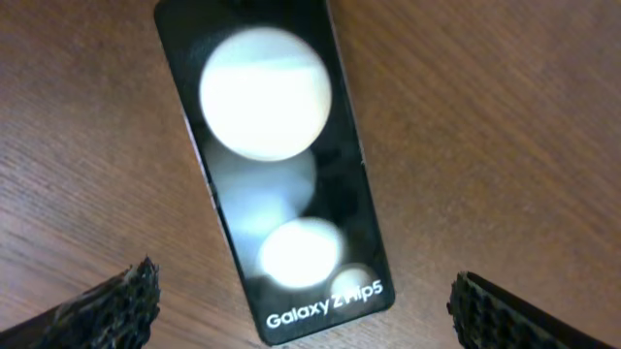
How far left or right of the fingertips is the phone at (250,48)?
2.6 cm to the left.

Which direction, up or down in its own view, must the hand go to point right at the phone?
Up.

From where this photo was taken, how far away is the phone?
14.0 cm.

